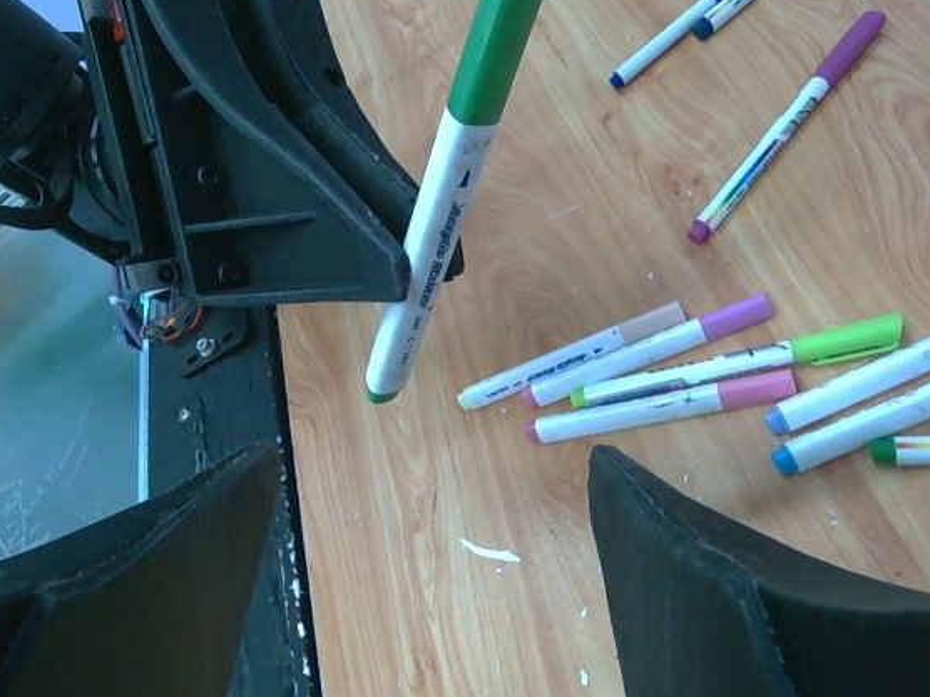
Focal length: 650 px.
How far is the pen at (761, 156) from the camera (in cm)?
31.6
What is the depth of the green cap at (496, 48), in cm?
13.7
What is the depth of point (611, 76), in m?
0.400
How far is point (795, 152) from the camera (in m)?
0.321
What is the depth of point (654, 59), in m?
0.384
